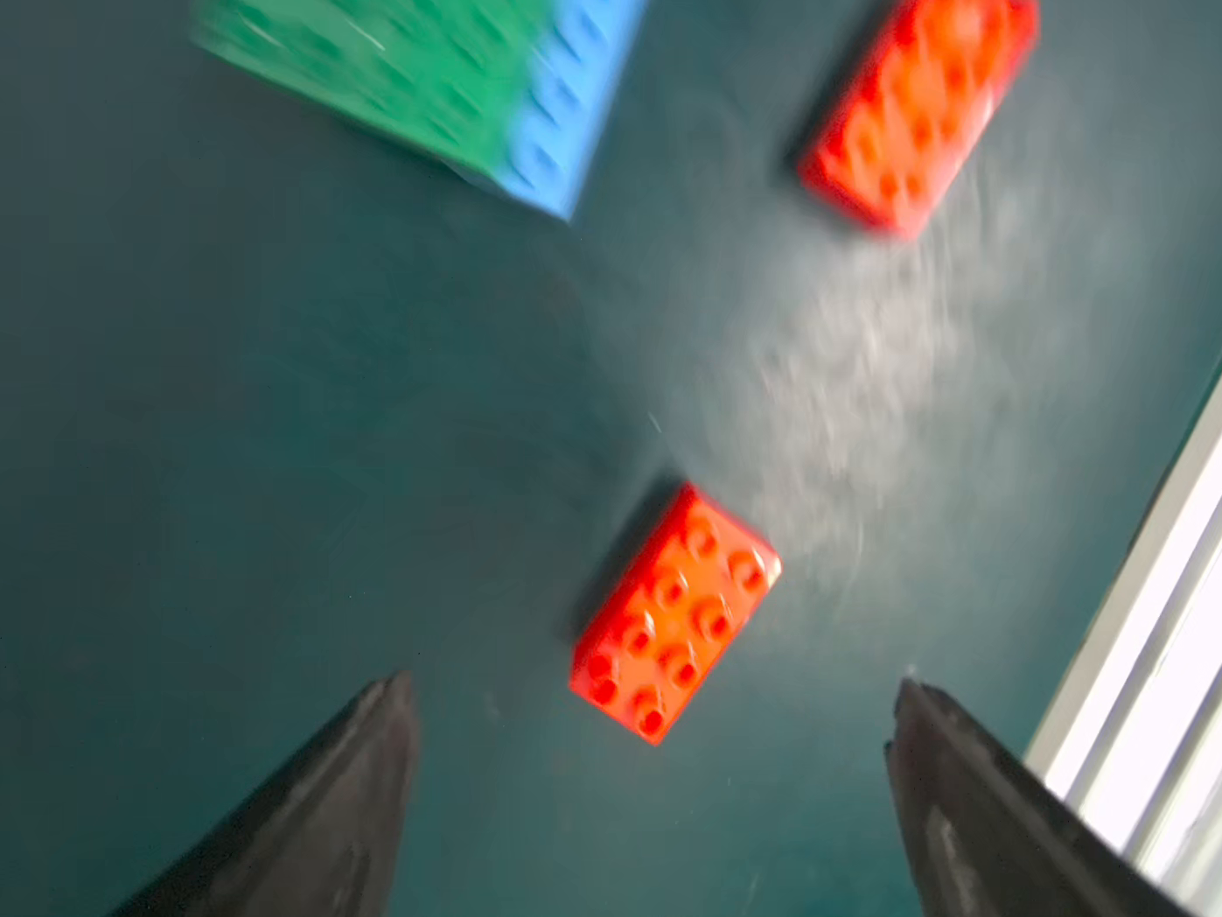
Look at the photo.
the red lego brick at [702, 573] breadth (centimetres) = 3.5
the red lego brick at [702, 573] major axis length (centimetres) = 6.3
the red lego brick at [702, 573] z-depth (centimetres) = 16.9
